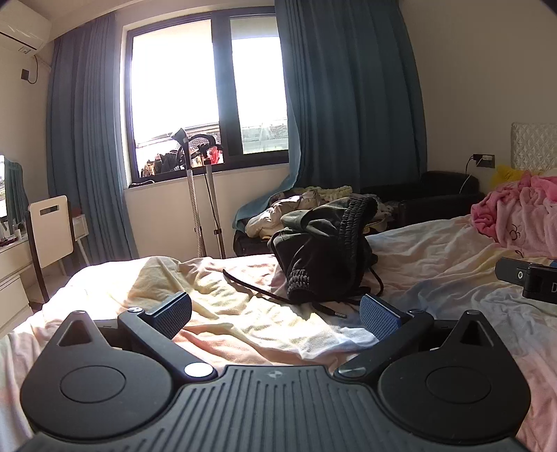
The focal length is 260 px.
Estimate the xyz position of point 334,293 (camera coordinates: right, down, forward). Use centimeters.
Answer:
(11.1, 11.6, 47.8)

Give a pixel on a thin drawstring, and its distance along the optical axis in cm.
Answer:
(251, 285), 52.7 cm

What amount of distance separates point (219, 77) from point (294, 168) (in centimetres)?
94.8

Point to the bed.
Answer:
[216,313]

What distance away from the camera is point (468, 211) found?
4.115 feet

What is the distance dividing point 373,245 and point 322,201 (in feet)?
2.411

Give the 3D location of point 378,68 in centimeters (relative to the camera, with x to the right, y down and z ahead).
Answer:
(80.7, -128.7, 163.7)

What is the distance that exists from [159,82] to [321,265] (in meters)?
2.004

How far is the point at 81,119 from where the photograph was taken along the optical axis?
4.682 ft

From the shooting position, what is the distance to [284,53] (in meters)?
1.530

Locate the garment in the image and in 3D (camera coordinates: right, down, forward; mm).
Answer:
(324, 257), at (98, 52, 523)

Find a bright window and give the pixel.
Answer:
(209,104)

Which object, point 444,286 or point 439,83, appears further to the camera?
point 439,83

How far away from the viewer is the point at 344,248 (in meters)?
0.496

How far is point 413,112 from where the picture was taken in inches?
70.00

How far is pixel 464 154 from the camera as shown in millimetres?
1425

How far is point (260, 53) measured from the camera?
5.600 feet

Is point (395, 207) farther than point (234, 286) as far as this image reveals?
Yes

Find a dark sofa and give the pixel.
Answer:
[435,195]

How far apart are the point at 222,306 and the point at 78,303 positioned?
0.339m

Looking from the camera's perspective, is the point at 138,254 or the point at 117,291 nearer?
the point at 117,291

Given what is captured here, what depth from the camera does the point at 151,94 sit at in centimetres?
170.6
